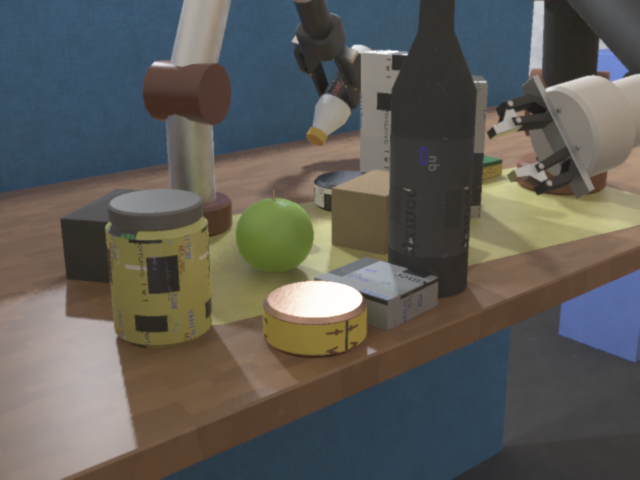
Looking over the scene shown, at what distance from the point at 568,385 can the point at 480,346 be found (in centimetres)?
63.8

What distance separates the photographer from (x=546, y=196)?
1114 mm

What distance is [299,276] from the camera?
0.837 m

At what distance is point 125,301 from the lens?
671mm

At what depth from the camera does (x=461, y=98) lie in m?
0.728

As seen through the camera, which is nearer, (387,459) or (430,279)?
(430,279)

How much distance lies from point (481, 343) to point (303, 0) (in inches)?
44.64

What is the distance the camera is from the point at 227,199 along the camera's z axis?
0.977m

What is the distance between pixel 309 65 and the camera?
1.244 metres

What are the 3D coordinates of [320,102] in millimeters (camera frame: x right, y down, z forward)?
(1, -209, 1287)

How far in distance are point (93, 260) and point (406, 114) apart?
331 millimetres

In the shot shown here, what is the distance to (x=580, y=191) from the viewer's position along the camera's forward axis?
682 millimetres

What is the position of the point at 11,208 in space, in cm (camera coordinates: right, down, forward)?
(-39.1, -4.0, 107.4)

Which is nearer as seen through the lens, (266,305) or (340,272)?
(266,305)

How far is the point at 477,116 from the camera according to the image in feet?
3.218

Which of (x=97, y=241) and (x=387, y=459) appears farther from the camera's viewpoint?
(x=387, y=459)

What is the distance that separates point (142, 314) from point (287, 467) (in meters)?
1.067

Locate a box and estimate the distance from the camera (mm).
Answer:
(387, 290), 725 mm
